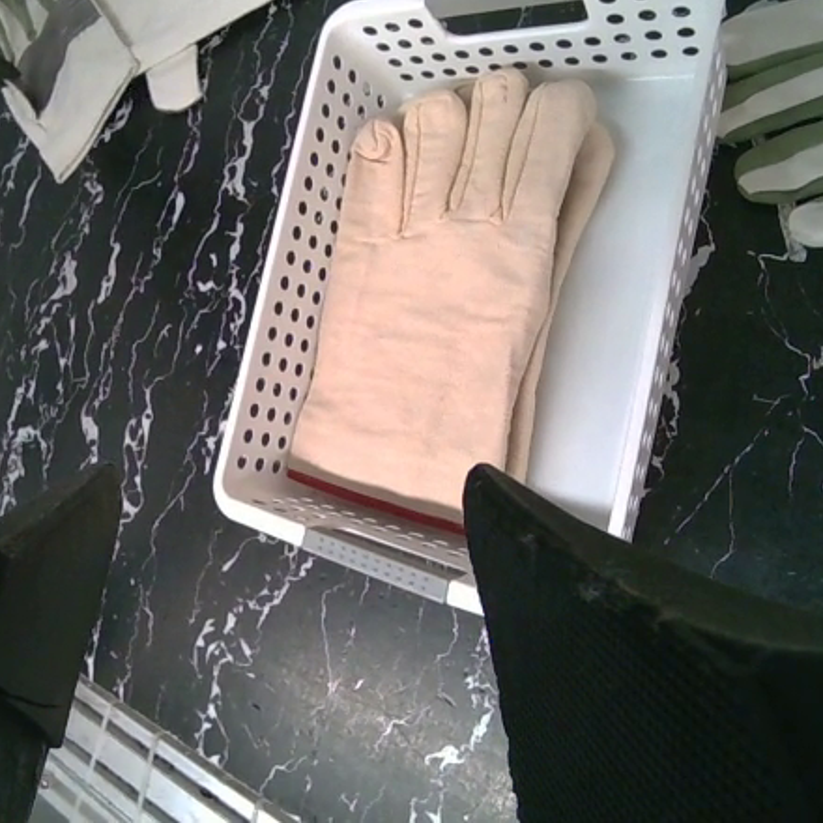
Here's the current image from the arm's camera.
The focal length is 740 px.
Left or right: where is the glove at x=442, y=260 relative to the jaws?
right
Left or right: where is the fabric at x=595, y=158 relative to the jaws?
right
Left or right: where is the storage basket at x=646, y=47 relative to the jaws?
right
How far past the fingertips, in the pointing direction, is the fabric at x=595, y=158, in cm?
24.9 centimeters
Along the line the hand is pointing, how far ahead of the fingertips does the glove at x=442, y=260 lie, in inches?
8.9 inches
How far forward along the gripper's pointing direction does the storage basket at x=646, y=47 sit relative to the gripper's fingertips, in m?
0.282 meters
